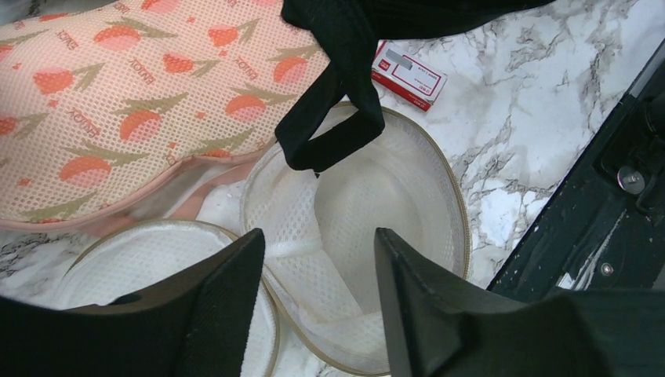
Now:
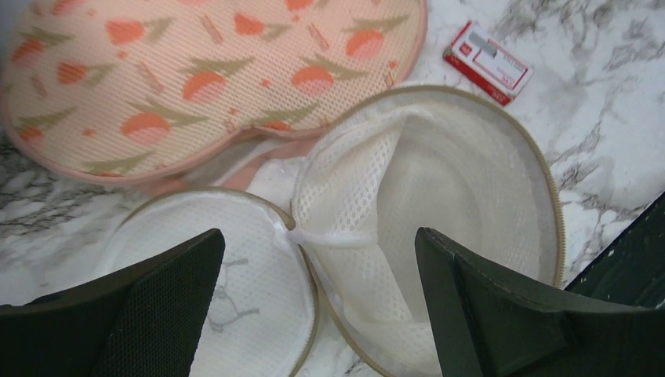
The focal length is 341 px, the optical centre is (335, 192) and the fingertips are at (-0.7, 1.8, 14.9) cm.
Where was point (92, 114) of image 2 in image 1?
[26, 163]
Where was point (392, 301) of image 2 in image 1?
[341, 299]
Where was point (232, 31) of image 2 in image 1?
[162, 71]
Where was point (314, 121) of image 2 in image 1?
[251, 145]
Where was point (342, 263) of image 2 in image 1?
[291, 271]
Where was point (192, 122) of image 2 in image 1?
[132, 160]
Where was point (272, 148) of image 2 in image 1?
[216, 175]
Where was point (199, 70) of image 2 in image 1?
[134, 110]
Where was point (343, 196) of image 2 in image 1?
[284, 210]
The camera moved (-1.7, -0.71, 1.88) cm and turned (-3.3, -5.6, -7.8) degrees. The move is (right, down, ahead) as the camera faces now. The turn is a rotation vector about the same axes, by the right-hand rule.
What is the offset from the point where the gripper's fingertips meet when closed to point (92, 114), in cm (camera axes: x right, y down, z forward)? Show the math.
Match in image 1: (26, 163)
Lens distortion: small
With the camera's turn undone = (26, 163) rotated by (3.3, 5.6, 7.8) degrees = (87, 109)
Parallax in x = 87 − 92 = -5 px, too small to triangulate
Estimated depth ≈ 21.5 cm
Right of the camera ≈ -15.5 cm
Down from the camera ≈ -5.0 cm
Offset = (right, down, depth) − fingertips = (-15.5, -5.0, 21.5) − (-0.7, 1.8, 14.9) = (-14.8, -6.8, 6.6) cm
Between the fingers? no
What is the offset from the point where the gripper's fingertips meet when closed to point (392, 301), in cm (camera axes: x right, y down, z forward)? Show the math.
Match in image 1: (341, 299)
Lens distortion: small
With the camera's turn undone = (341, 299) rotated by (3.3, 5.6, 7.8) degrees = (361, 280)
Parallax in x = 361 − 392 = -31 px
Pixels from centre = 361 − 335 = 26 px
Depth = (focal length × move right − pixels from centre × move ahead) ÷ parallax = (341 × (-1.7) − 26 × 1.88) ÷ (-31) = (-579.7 − 48.88) ÷ (-31) = -628.58 ÷ (-31) = 20.3 cm
Right of the camera = (x − centre x) × depth ÷ focal length = (392 − 335) × 20.3 ÷ 341 = 3.4 cm
Down from the camera = (y − centre y) × depth ÷ focal length = (301 − 192) × 20.3 ÷ 341 = 6.5 cm
Offset = (right, down, depth) − fingertips = (3.4, 6.5, 20.3) − (-0.7, 1.8, 14.9) = (4.1, 4.7, 5.4) cm
Between the fingers? no
